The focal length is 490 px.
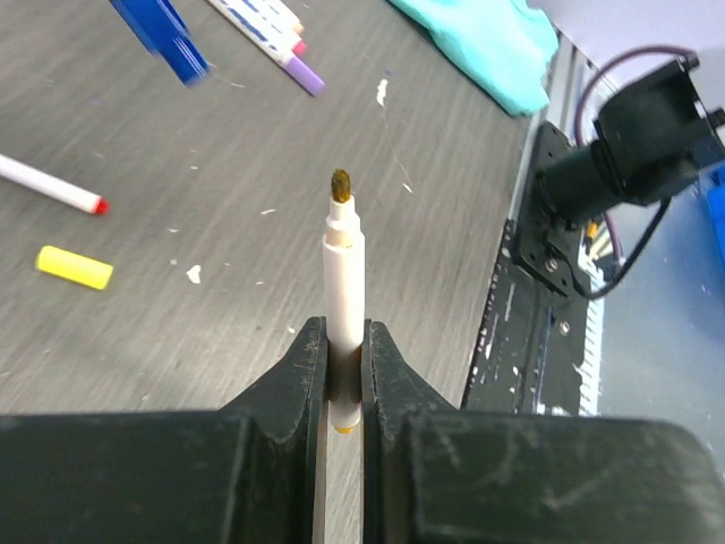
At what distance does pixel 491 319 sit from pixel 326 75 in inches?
8.91

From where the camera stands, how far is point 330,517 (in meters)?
0.10

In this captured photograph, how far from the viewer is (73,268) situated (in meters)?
0.23

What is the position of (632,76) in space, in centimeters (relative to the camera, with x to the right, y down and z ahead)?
(36.5, -26.4, 66.9)

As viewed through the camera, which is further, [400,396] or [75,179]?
[75,179]

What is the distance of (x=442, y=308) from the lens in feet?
1.16

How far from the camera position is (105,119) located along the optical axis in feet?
0.88

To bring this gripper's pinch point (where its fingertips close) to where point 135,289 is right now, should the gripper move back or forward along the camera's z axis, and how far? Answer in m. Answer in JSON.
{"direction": "forward", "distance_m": 0.094}

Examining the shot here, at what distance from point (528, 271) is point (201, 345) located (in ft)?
0.93

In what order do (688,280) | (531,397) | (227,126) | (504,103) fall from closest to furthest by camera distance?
(227,126), (531,397), (504,103), (688,280)

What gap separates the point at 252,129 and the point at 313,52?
0.10m

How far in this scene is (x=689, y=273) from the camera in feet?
1.91

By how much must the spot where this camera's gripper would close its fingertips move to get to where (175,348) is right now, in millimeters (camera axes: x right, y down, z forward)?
(-88, 20, 95)

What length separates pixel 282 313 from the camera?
0.28 m

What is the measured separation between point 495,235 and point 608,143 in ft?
0.38

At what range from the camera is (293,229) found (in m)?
0.31

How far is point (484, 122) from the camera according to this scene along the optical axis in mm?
474

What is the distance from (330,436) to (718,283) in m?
0.69

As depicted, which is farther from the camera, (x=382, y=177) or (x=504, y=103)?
(x=504, y=103)

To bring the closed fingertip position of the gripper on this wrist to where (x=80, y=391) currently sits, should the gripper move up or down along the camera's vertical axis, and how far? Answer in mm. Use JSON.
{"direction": "down", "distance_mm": 35}

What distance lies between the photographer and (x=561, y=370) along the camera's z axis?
39.5 centimetres

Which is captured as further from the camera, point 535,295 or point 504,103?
point 504,103

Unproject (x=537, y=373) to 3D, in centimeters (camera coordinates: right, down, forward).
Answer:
(13.5, 7.8, 38.0)

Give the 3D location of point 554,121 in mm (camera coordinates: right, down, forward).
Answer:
(214, -167, 552)

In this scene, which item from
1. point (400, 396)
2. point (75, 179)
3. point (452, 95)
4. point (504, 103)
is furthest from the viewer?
point (504, 103)

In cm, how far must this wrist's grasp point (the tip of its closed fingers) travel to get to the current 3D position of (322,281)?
15.9

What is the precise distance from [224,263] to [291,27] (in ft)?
0.66
